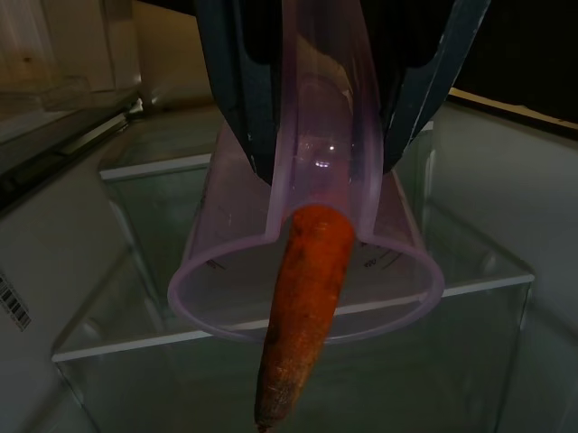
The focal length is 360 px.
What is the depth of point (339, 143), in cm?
7.9
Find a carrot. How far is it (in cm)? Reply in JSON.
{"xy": [318, 252], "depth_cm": 9.0}
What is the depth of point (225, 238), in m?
0.097
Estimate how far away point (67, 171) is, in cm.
39.6
